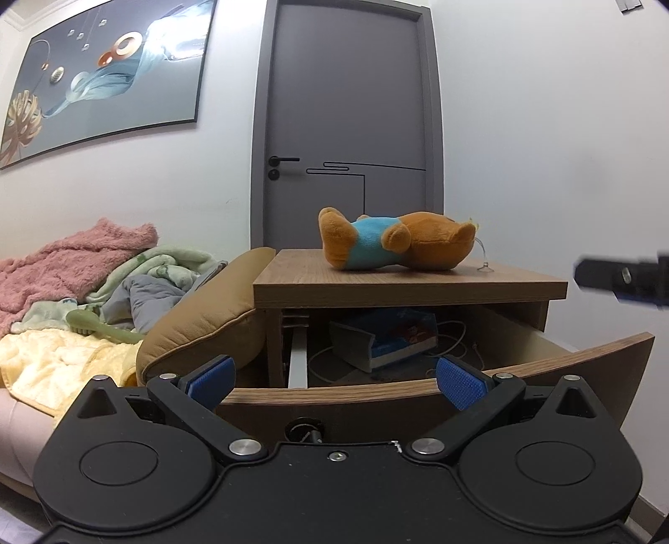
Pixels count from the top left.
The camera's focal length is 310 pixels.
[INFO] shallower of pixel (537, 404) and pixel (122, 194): pixel (537, 404)
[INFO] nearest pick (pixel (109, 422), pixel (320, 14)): pixel (109, 422)
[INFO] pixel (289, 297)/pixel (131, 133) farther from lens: pixel (131, 133)
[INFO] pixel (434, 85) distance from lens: 52.3 inches
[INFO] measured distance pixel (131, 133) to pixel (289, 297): 56.0 inches
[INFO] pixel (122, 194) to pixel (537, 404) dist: 62.5 inches
